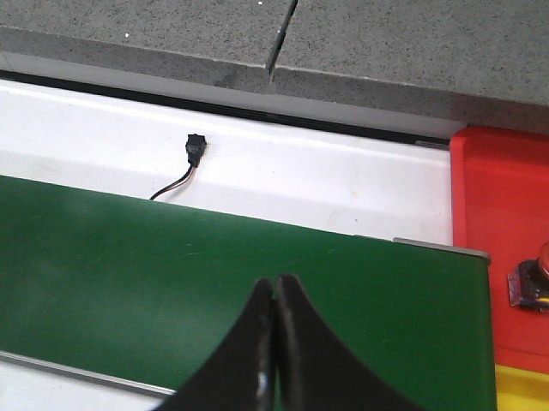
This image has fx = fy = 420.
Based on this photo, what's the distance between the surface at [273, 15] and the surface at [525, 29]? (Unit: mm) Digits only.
283

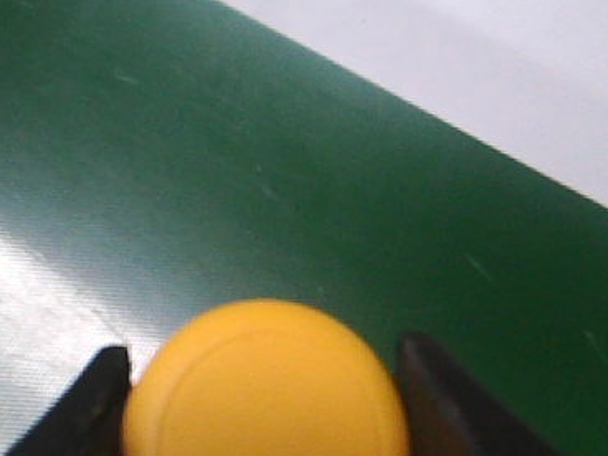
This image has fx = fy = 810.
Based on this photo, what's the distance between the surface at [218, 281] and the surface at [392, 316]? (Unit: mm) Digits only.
42

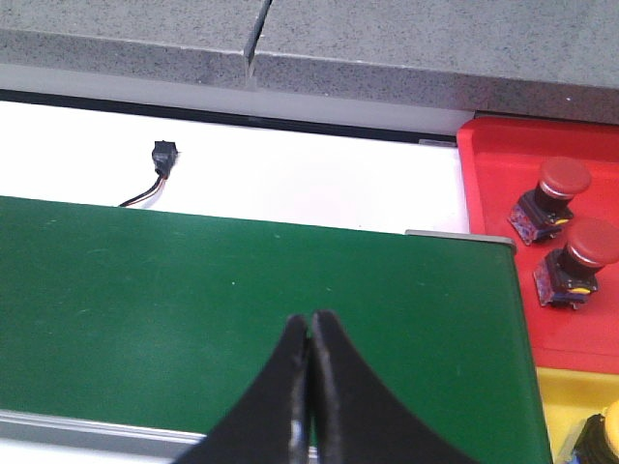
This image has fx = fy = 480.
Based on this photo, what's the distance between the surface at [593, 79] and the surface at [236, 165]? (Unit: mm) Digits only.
330

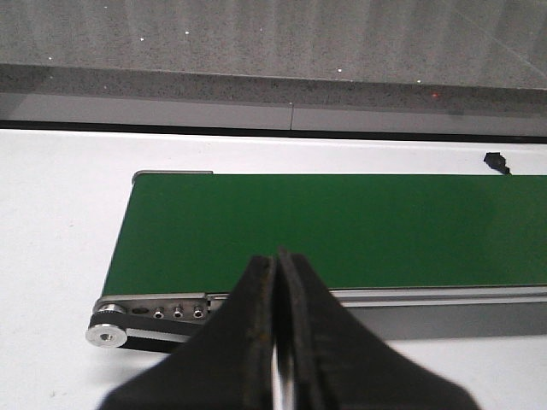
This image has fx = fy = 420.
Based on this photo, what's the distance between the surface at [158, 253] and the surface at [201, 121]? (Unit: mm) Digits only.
307

